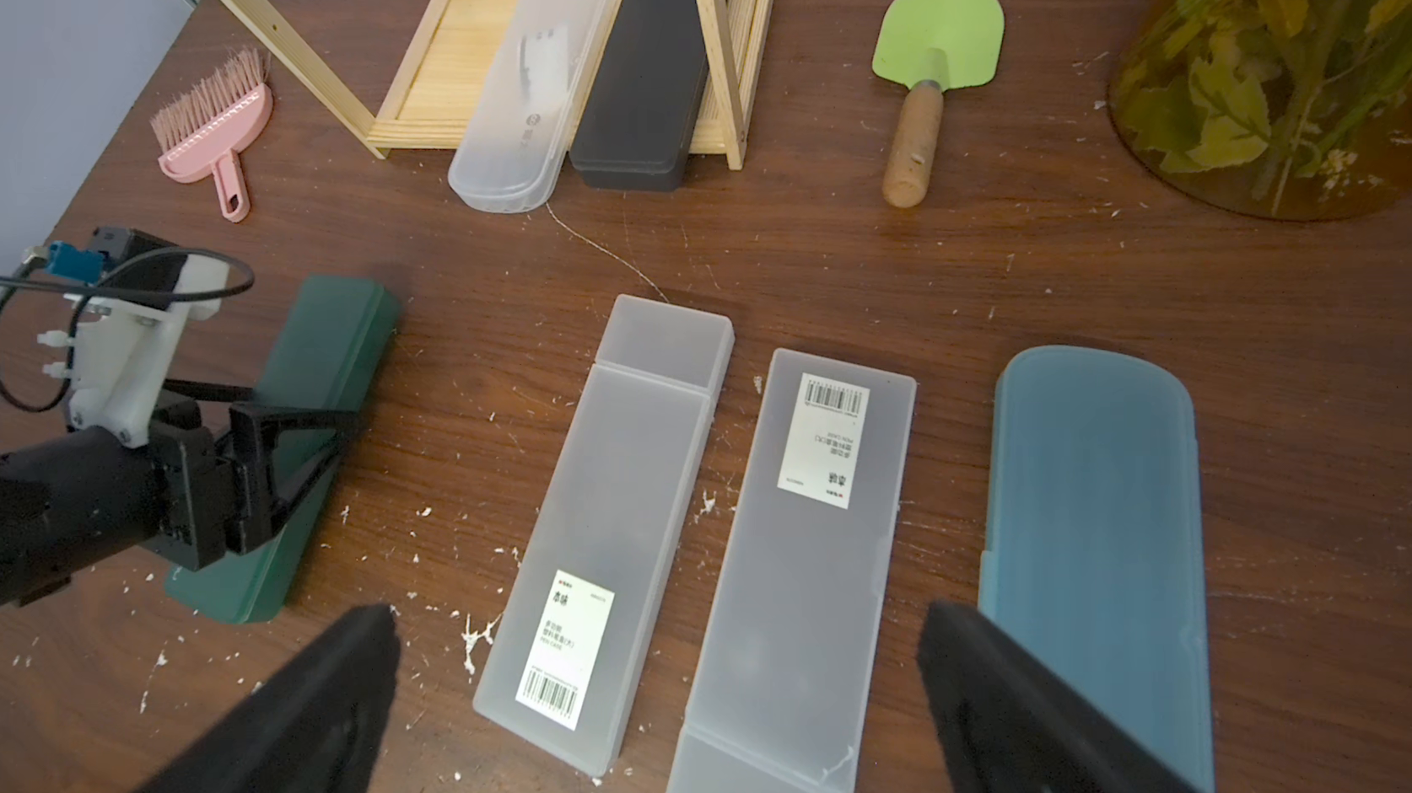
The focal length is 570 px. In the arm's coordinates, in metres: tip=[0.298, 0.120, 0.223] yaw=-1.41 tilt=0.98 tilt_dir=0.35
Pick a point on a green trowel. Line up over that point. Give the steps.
Green trowel: at (940, 42)
Spot straight below the gripper: (751, 643)
Offset right in the image ≈ 0.150 m
Offset up in the image ≈ 0.325 m
Image right, in the arm's axes = (cos(yaw), sin(yaw)) = (cos(-1.41), sin(-1.41)) = (0.160, -0.987)
Image up, in the arm's axes = (-sin(yaw), cos(yaw)) = (0.987, 0.160)
Move = offset right × image right + offset up × image up = 0.150 × (0.160, -0.987) + 0.325 × (0.987, 0.160) = (0.345, -0.096) m
New position = tip + move = (0.298, 0.120) + (0.345, -0.096) = (0.643, 0.024) m
Length of the move = √(0.345² + (-0.096)²) = 0.358 m
Lined up before the move (within 0.02 m)? 0.358 ≥ 0.02, so no
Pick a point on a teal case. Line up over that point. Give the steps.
Teal case: at (1091, 561)
Spot straight below the gripper: (751, 643)
Offset right in the image ≈ 0.144 m
Offset up in the image ≈ 0.029 m
Image right, in the arm's axes = (cos(yaw), sin(yaw)) = (cos(-1.41), sin(-1.41)) = (0.160, -0.987)
Image up, in the arm's axes = (-sin(yaw), cos(yaw)) = (0.987, 0.160)
Move = offset right × image right + offset up × image up = 0.144 × (0.160, -0.987) + 0.029 × (0.987, 0.160) = (0.052, -0.137) m
New position = tip + move = (0.298, 0.120) + (0.052, -0.137) = (0.350, -0.017) m
Length of the move = √(0.052² + (-0.137)²) = 0.147 m
Lined up before the move (within 0.02 m)? 0.147 ≥ 0.02, so no
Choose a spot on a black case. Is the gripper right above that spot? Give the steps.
Black case: at (630, 147)
Spot straight below the gripper: (751, 643)
Offset right in the image ≈ -0.049 m
Offset up in the image ≈ 0.256 m
Image right, in the arm's axes = (cos(yaw), sin(yaw)) = (cos(-1.41), sin(-1.41)) = (0.160, -0.987)
Image up, in the arm's axes = (-sin(yaw), cos(yaw)) = (0.987, 0.160)
Move = offset right × image right + offset up × image up = -0.049 × (0.160, -0.987) + 0.256 × (0.987, 0.160) = (0.245, 0.089) m
New position = tip + move = (0.298, 0.120) + (0.245, 0.089) = (0.543, 0.209) m
Length of the move = √(0.245² + 0.089²) = 0.261 m
Lined up (within 0.02 m)? 0.261 ≥ 0.02, so no
